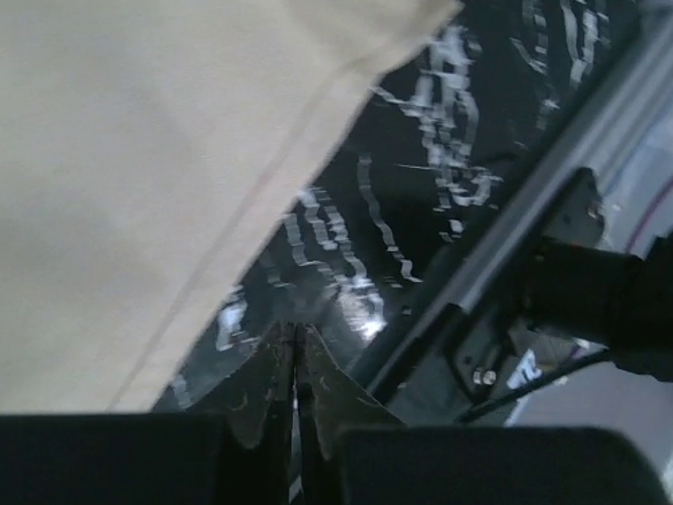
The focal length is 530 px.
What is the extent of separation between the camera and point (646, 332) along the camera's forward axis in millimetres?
298

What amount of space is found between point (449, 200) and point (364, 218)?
0.07m

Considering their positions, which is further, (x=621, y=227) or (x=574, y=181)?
(x=621, y=227)

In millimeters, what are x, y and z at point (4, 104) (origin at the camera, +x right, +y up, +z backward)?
(-110, 49, -167)

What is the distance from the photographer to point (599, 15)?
40.8cm

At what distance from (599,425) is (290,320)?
41.1cm

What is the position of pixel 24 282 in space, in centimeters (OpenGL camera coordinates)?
(-11.1, -1.1, -17.8)

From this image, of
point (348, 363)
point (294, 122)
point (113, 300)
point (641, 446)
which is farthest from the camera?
point (641, 446)

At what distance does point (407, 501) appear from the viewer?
31 millimetres

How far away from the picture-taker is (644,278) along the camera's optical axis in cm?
31.1

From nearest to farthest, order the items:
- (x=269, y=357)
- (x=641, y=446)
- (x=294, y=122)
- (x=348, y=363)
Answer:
(x=269, y=357) → (x=294, y=122) → (x=348, y=363) → (x=641, y=446)

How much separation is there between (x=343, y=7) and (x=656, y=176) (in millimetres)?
404

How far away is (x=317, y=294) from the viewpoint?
0.27m

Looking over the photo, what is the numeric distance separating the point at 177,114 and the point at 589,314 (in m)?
0.28

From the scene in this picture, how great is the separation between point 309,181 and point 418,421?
0.17 metres

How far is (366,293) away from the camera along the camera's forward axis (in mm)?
291

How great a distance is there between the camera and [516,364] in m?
0.39

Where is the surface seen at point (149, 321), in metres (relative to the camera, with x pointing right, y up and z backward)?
(-0.077, -0.029, -0.211)

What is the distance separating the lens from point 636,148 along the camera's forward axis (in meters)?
0.48

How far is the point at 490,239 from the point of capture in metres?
0.38

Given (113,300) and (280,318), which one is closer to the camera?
(113,300)

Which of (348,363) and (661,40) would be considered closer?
(348,363)

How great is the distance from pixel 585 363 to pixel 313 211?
0.734ft
